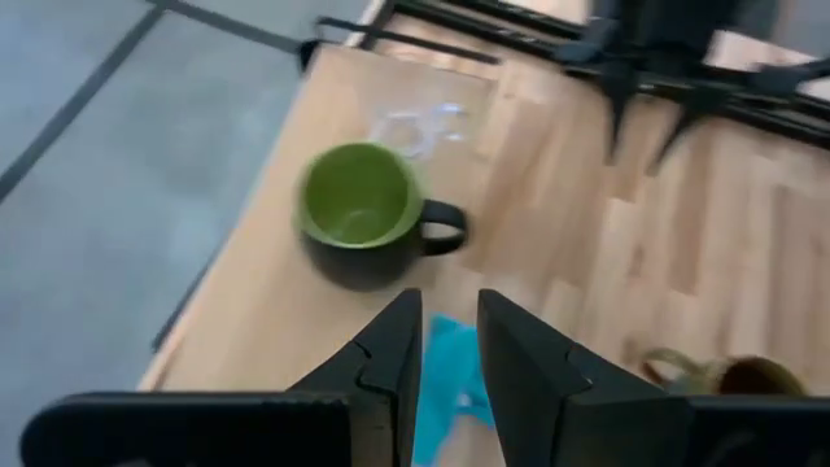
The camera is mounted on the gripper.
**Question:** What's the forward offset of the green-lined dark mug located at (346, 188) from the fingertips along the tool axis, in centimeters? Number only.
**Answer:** 24.0

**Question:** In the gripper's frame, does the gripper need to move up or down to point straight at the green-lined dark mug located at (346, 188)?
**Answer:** down

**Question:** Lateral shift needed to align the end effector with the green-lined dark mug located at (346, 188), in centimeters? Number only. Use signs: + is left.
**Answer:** +6.9

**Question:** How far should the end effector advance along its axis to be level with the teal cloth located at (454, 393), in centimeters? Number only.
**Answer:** 27.1

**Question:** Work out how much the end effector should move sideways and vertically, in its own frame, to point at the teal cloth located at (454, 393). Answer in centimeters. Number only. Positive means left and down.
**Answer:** -2.8, +25.7

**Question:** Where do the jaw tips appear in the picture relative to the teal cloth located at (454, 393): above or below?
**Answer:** above

